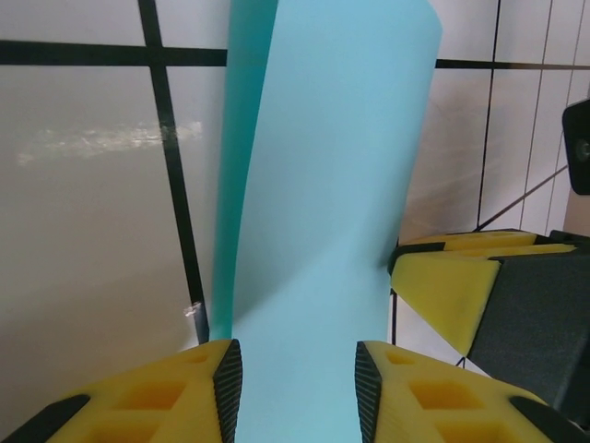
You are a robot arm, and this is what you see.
Ignoring sideways offset, the teal paper @ (351, 66) is ahead of the fingertips along the gripper's axis by 2.6 inches.
To point right at the teal paper @ (351, 66), I need to shift 0.7 inches to the right and 2.6 inches up.
